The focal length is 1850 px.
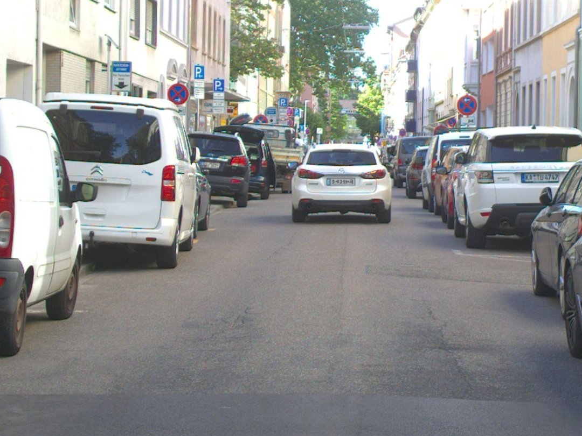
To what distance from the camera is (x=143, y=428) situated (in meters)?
9.67

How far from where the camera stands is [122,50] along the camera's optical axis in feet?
151

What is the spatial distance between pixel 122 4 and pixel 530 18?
2313 cm

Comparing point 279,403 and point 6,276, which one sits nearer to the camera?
point 279,403

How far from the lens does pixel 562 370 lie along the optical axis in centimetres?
1249

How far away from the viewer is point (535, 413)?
10.4 metres

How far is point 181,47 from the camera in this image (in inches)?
2394

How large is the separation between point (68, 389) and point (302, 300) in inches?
243

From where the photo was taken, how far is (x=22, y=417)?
10117mm

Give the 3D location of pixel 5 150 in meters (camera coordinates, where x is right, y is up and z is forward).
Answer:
(-1.91, 0.45, 12.38)

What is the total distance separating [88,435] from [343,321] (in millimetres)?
5884

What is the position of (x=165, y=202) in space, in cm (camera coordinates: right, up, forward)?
(-143, 17, 2108)

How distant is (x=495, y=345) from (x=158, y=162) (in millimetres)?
7917

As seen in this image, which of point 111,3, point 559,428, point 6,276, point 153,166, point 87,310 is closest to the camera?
point 559,428

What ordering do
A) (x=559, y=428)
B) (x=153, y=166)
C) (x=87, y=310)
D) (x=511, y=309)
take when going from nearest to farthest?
(x=559, y=428)
(x=87, y=310)
(x=511, y=309)
(x=153, y=166)

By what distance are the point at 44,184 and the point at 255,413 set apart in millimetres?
3468

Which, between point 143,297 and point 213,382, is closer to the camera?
point 213,382

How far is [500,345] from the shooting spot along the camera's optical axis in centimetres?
1395

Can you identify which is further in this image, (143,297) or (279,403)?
(143,297)

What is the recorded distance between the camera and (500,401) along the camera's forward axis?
433 inches

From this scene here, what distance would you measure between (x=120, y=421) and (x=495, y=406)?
220 cm

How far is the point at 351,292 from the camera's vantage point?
59.3 feet

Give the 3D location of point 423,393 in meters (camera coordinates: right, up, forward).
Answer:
(0.80, -1.05, 11.12)
